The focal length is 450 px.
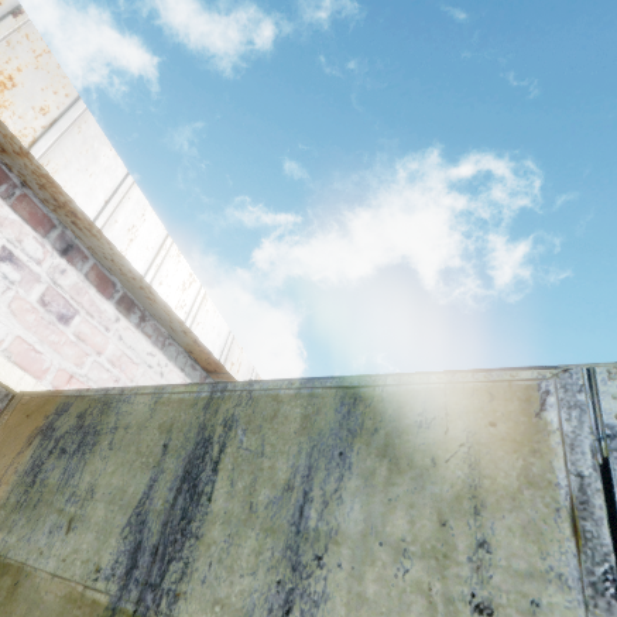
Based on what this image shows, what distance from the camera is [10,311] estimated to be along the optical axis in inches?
96.0

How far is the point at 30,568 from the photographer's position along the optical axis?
5.09 ft

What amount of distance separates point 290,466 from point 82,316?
215 cm

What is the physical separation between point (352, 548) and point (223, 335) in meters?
2.94

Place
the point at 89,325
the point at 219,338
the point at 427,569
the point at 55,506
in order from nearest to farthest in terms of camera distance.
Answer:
the point at 427,569 < the point at 55,506 < the point at 89,325 < the point at 219,338

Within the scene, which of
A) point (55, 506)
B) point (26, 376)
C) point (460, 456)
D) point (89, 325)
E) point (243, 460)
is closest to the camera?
point (460, 456)

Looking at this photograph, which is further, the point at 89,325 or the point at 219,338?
the point at 219,338

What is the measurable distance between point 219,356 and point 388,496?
9.32 feet

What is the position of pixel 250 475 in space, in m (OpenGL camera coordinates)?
(-0.19, -0.51, -1.39)

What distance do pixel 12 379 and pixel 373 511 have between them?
2227 mm

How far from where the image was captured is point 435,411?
49.8 inches

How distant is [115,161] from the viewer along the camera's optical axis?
2.92 m

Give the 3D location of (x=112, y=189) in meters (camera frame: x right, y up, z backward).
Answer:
(-1.32, 0.79, -2.88)

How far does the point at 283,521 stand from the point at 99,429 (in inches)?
40.8

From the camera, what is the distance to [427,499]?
3.72ft

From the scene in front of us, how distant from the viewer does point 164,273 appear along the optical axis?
329 cm

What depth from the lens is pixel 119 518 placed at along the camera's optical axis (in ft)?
4.96

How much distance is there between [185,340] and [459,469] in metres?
2.90

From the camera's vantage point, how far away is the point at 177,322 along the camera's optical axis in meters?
3.48

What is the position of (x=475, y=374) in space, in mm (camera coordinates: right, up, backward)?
(442, -179, -1284)

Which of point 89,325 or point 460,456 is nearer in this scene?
point 460,456

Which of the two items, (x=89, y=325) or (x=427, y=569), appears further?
(x=89, y=325)

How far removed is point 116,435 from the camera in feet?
5.89
